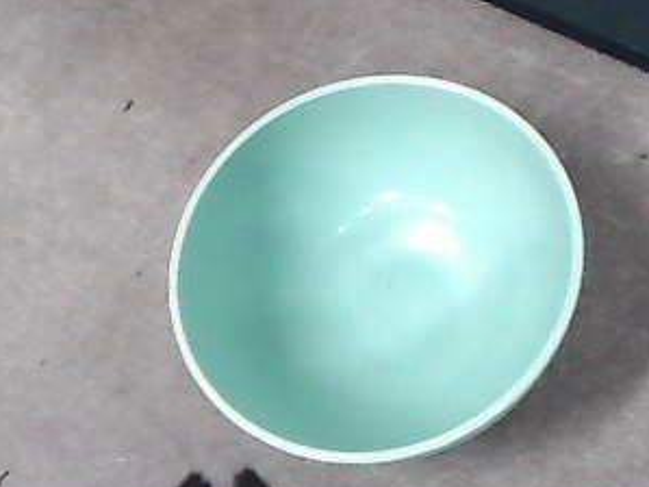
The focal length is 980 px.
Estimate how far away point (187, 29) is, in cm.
40.9
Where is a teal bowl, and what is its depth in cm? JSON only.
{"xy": [376, 268], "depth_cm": 33.5}
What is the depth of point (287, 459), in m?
0.325
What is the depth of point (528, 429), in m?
0.301
